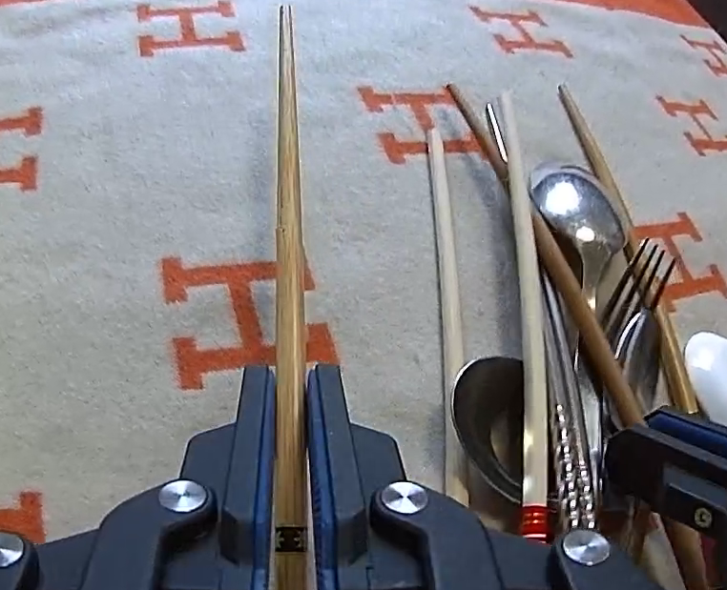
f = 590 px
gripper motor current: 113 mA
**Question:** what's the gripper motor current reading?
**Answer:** the gripper motor current is 113 mA.

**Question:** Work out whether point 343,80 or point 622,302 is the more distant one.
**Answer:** point 343,80

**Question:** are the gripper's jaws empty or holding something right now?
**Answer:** they're closed around something long and thin.

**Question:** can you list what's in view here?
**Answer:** there are several chopsticks, some spoons, a fork, a patterned blanket and the dark gripper jaws.

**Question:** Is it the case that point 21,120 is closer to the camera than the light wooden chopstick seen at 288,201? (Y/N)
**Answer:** N

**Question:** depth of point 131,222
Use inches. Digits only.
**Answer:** 7.0

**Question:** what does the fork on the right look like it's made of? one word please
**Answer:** metal

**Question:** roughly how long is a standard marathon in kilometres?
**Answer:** about 42 km

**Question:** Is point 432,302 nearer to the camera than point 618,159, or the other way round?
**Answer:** point 432,302

